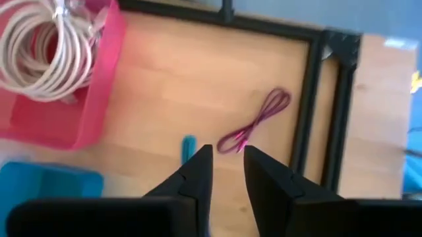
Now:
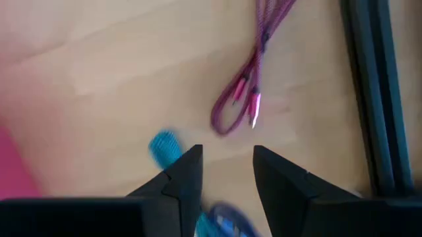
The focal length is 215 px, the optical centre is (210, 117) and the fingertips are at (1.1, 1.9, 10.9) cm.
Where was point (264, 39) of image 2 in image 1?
[259, 119]
